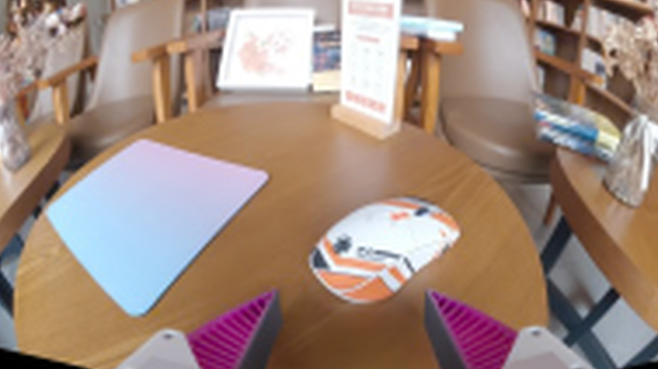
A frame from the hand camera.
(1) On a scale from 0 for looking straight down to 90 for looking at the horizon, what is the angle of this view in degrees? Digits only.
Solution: 54
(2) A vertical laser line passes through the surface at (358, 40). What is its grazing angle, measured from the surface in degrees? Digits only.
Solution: 1
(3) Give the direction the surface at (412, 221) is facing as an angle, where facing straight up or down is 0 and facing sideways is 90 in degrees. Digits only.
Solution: 13
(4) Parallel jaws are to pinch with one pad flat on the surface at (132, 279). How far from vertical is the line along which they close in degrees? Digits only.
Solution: 1
